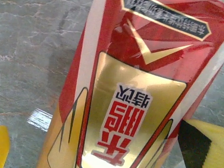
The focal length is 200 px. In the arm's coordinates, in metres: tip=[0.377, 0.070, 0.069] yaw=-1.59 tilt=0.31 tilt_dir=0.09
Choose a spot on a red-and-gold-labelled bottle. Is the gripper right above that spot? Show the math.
Red-and-gold-labelled bottle: at (133, 86)
Where the gripper would land: (92, 130)
Offset right in the image ≈ 0.017 m
Offset up in the image ≈ 0.025 m
Image right, in the arm's axes = (cos(yaw), sin(yaw)) = (cos(-1.59), sin(-1.59)) = (-0.019, -1.000)
Image up, in the arm's axes = (-sin(yaw), cos(yaw)) = (1.000, -0.019)
Move = offset right × image right + offset up × image up = 0.017 × (-0.019, -1.000) + 0.025 × (1.000, -0.019) = (0.025, -0.017) m
New position = tip + move = (0.377, 0.070) + (0.025, -0.017) = (0.402, 0.053) m
Distance to move = √(0.025² + (-0.017)²) = 0.030 m
Lined up (within 0.02 m)? 0.030 ≥ 0.02, so no
